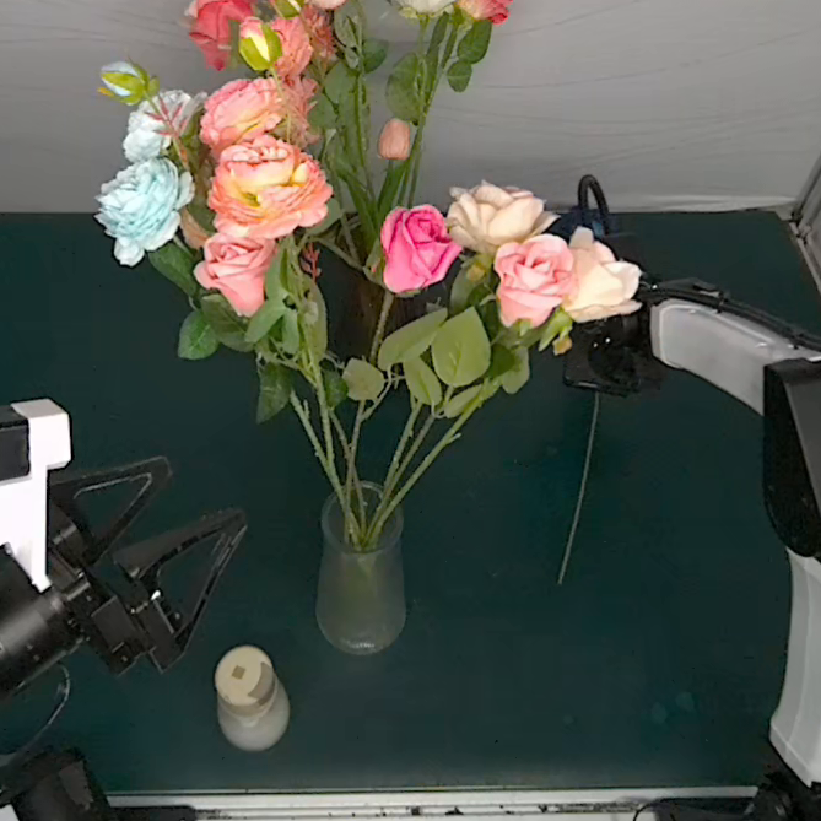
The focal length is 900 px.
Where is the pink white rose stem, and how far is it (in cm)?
(535, 274), 59.1 cm
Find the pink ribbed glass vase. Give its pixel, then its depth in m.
(378, 313), 0.637 m
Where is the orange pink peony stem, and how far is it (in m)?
(264, 189), 0.559 m
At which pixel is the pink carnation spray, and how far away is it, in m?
(304, 36), 0.802 m
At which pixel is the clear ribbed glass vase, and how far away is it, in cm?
(360, 608), 88.7 cm
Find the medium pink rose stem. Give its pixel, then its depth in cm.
(244, 304), 60.8 cm
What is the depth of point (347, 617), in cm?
87.7
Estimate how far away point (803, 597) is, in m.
0.62
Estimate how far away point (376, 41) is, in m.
0.84
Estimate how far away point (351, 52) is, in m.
0.83
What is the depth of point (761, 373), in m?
0.59
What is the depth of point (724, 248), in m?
1.23
